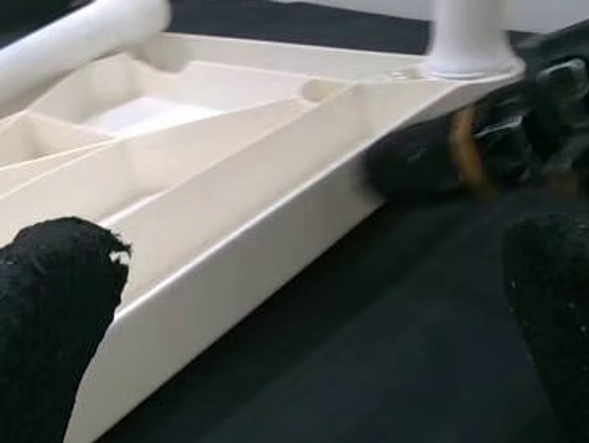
<question>Report the depth value at point [433, 73]. [m]</question>
<answer>Somewhere near 0.349 m.</answer>
<question>How much farther into the scene does point [227, 145] lie than point [369, 168] in m?</question>
<answer>That's about 0.053 m.</answer>
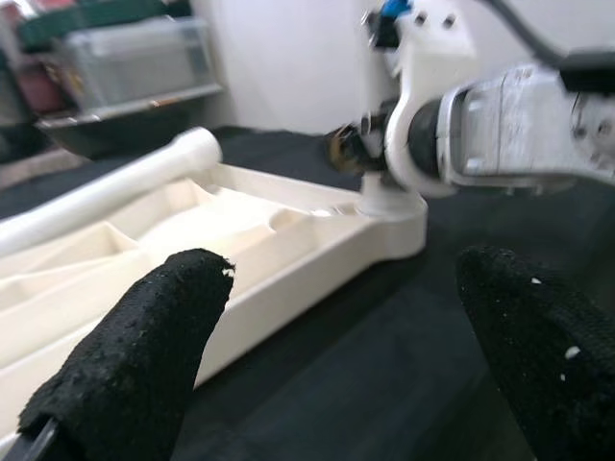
<question>Report the depth value at point [462, 173]. [m]</question>
<answer>Somewhere near 0.208 m.</answer>
<question>How much farther into the scene does point [35, 357] lie than point [563, 332] in m?</question>
<answer>That's about 0.134 m.</answer>
